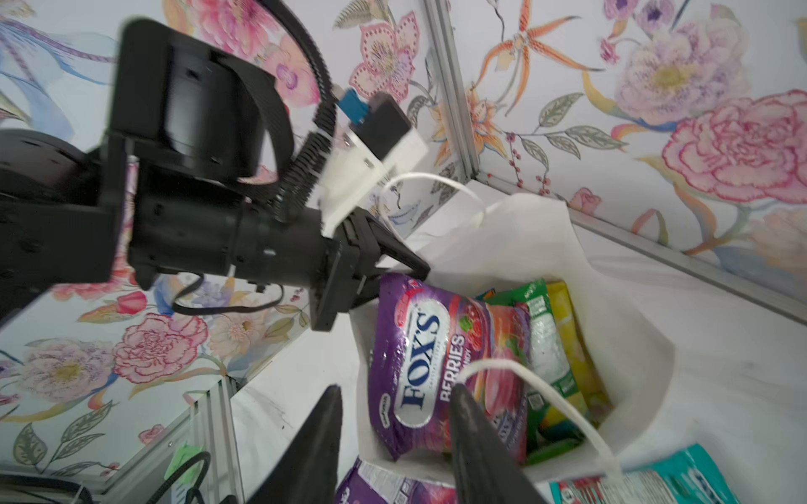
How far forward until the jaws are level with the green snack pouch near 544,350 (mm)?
About 151 mm.
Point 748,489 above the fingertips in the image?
No.
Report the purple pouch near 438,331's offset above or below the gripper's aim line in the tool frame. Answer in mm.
You'd move 95 mm down.
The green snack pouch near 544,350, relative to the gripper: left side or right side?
Going by the photo, right.
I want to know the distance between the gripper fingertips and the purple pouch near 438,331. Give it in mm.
The gap is 165 mm.
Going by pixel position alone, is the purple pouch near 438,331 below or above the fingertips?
The purple pouch near 438,331 appears above the fingertips in the image.
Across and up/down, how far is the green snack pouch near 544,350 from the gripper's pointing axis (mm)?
Shift 162 mm right and 144 mm down.
